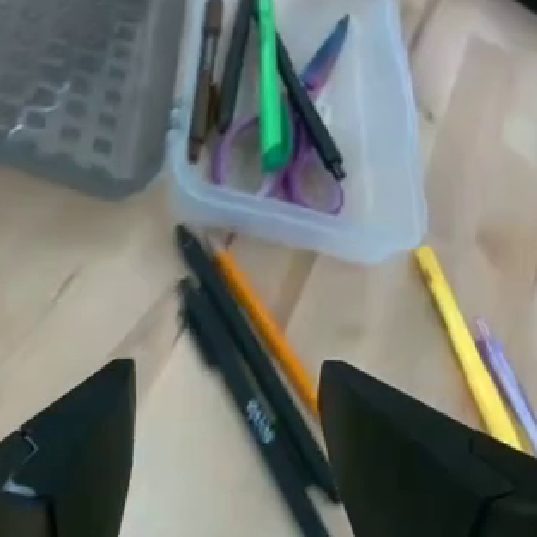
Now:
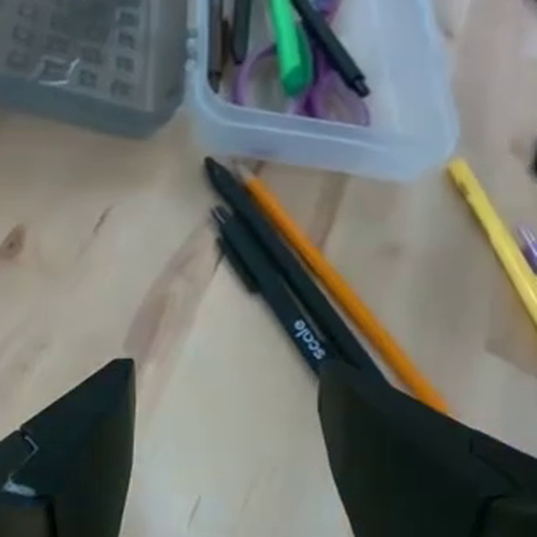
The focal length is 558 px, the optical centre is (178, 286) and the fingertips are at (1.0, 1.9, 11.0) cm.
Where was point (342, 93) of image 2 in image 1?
[320, 171]
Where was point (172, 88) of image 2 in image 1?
[152, 155]
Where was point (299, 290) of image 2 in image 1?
[256, 368]
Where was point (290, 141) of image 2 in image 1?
[262, 221]
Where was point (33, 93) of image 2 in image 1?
[13, 149]
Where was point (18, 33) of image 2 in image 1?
[4, 81]
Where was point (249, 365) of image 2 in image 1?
[199, 443]
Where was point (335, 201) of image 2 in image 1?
[301, 279]
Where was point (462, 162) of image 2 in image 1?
[429, 250]
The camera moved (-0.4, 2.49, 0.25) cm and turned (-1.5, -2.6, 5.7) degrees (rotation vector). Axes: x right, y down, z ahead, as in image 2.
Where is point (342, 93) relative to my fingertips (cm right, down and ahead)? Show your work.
In image 1: (320, 171)
Lens distortion: small
With the camera's turn undone = (320, 171) rotated by (1.5, 2.6, -5.7) degrees = (335, 139)
Disparity in y = 139 - 93 = 46 px
Pixels from centre = 139 - 286 = -147 px
Depth = (focal length · move down - pixels from centre · move ahead) / disparity = (558 · 2.49 - (-147) · 0.25) / 46 = (1389.42 - (-36.75)) / 46 = 1426.17 / 46 = 31.0 cm
Right of the camera ≈ 9.2 cm
Down from the camera ≈ -10.9 cm
From the fingertips = (right, down, depth) - fingertips = (9.2, -10.9, 31.0) - (1.0, 1.9, 11.0) = (8.2, -12.8, 20.0) cm
If I closed now, would that point be between the fingertips? no
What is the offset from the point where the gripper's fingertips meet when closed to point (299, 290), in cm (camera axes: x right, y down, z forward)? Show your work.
In image 1: (256, 368)
Lens distortion: small
With the camera's turn undone = (256, 368) rotated by (1.5, 2.6, -5.7) degrees = (289, 344)
Disparity in y = 344 - 290 = 54 px
Pixels from centre = 344 - 286 = 58 px
Depth = (focal length · move down - pixels from centre · move ahead) / disparity = (558 · 2.49 - 58 · 0.25) / 54 = (1389.42 - 14.5) / 54 = 1374.92 / 54 = 25.5 cm
Right of the camera = (x - centre x) · depth / focal length = (299 - 178) · 25.5 / 558 = 5.5 cm
Down from the camera = (y - centre y) · depth / focal length = (290 - 286) · 25.5 / 558 = 0.2 cm
From the fingertips = (right, down, depth) - fingertips = (5.5, 0.2, 25.5) - (1.0, 1.9, 11.0) = (4.5, -1.7, 14.5) cm
If I closed now, would that point be between the fingertips? no
